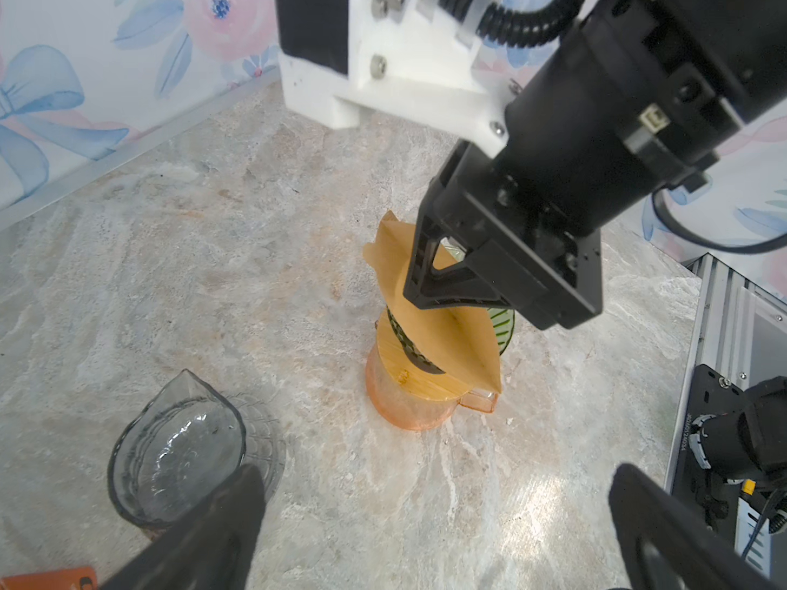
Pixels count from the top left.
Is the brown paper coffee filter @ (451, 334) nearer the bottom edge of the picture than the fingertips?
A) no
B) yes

A)

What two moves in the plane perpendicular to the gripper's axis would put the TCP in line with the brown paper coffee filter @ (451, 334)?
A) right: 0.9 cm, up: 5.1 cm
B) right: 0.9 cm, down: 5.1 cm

B)

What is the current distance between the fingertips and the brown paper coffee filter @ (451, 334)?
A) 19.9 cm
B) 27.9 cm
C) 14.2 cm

C)

